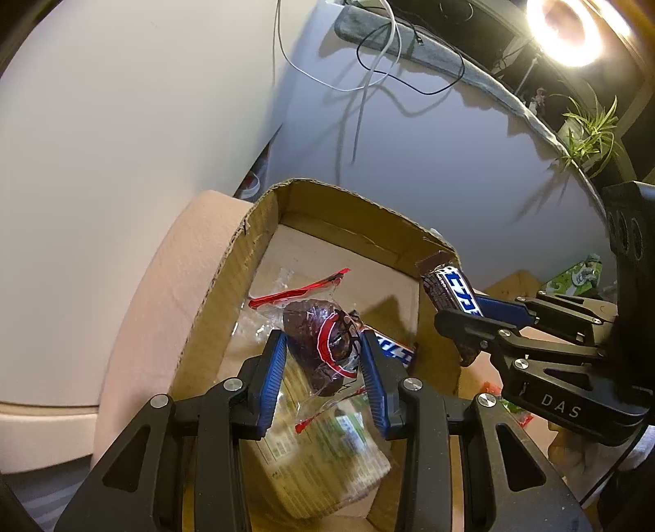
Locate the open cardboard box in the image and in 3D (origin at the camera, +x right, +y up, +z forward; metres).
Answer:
(229,287), at (-0.060, -0.010, 0.154)

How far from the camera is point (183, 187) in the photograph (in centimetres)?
21.1

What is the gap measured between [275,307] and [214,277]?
68mm

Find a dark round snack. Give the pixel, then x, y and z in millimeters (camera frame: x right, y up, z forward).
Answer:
(317, 344), at (-2, -30, 101)

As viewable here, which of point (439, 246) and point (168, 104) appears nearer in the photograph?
point (168, 104)

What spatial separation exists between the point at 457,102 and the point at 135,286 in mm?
603

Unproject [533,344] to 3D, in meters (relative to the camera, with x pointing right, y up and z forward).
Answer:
(0.098, -0.034, 0.084)

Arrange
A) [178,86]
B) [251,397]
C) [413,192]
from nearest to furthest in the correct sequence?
[251,397] → [178,86] → [413,192]

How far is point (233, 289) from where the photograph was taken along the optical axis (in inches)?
6.33

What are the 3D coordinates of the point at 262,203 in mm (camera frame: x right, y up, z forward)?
(-42, 48, 168)

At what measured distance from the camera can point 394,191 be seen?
0.631 metres

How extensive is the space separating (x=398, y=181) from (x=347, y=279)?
0.477m

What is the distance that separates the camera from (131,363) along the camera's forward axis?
0.146m

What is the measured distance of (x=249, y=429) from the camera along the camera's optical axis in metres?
0.063

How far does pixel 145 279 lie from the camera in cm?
18.1

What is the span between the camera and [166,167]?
0.168 metres

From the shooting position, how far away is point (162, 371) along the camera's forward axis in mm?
153

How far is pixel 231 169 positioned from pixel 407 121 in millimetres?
382
